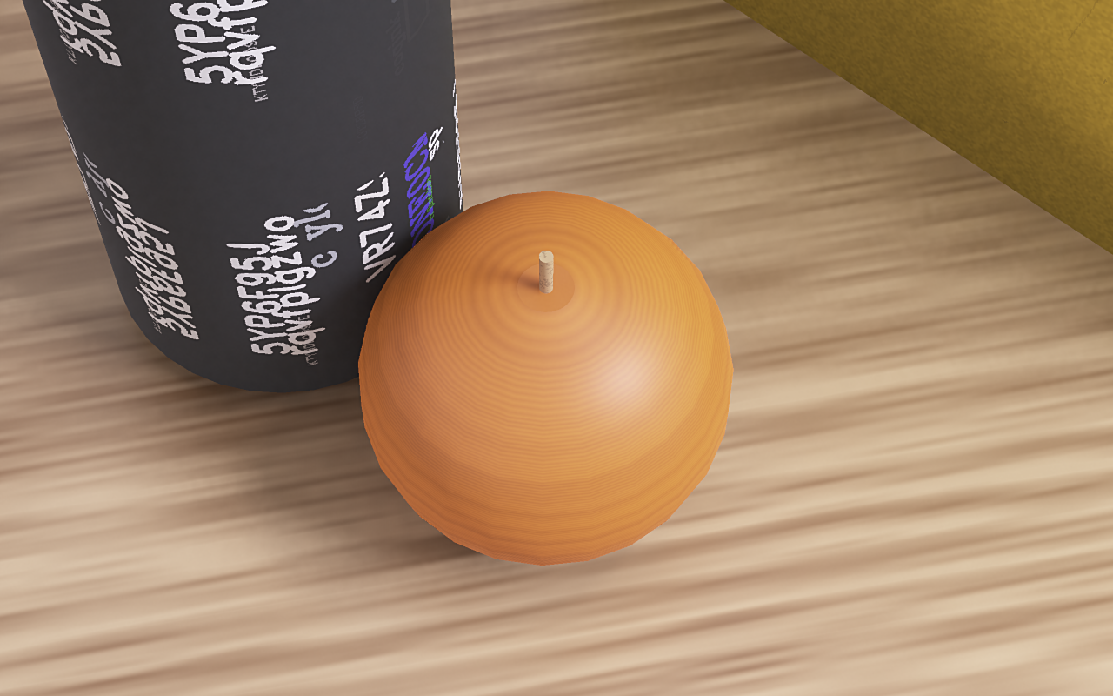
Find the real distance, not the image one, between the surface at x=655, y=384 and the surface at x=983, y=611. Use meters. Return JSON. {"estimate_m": 0.090}
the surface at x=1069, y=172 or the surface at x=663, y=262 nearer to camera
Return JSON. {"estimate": "surface at x=663, y=262"}
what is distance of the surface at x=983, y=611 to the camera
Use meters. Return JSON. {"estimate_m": 0.406}
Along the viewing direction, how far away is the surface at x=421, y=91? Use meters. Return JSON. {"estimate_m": 0.366}
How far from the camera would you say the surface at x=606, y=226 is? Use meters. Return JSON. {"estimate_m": 0.378}
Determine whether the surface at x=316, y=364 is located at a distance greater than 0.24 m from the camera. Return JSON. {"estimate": true}
